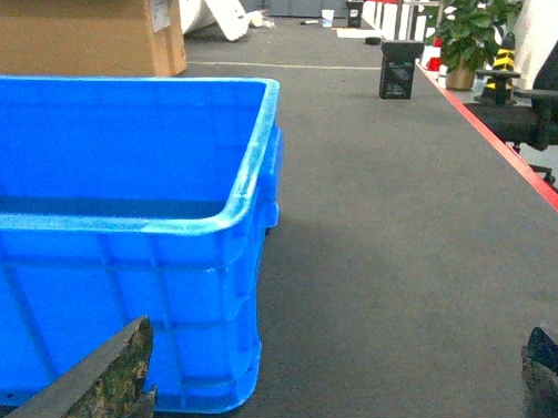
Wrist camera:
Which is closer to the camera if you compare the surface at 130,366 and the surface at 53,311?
That's the surface at 130,366.
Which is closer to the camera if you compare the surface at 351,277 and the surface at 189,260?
That's the surface at 189,260.
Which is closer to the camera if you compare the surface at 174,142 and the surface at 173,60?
That's the surface at 174,142.
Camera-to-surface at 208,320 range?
The surface at 208,320 sits about 11.1 in away.
